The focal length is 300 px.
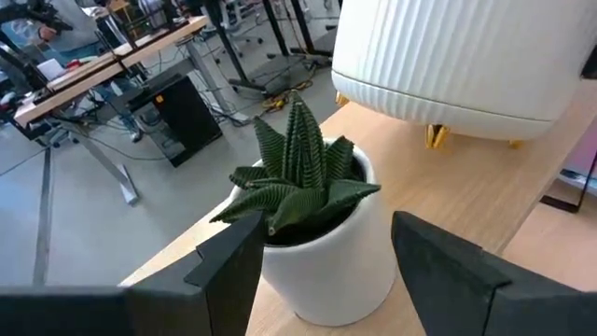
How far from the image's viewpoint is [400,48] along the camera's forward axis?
15.1 cm

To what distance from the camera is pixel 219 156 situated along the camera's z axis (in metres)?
2.25

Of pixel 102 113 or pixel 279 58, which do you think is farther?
pixel 279 58

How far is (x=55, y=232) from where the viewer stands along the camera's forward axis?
88.03 inches

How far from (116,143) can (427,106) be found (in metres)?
3.35

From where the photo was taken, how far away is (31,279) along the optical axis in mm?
1899

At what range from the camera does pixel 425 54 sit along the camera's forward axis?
147 mm

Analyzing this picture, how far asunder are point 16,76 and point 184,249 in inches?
97.60

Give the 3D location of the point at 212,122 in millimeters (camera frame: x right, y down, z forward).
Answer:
(-705, -383, 2391)

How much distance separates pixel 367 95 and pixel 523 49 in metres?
0.07

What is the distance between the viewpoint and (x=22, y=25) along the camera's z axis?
206.1 cm

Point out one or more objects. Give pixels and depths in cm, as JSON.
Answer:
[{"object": "green succulent", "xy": [312, 215], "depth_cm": 12.6}, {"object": "ribbed white vessel", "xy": [457, 56], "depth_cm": 14.3}]

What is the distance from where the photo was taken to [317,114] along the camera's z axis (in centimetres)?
222.2

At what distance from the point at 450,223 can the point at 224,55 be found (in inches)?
151.76

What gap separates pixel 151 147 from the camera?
268.9cm

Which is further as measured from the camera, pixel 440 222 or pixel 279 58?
pixel 279 58

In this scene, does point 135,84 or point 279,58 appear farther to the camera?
point 279,58

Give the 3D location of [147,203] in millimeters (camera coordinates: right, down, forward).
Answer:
(-1074, 229, 2105)
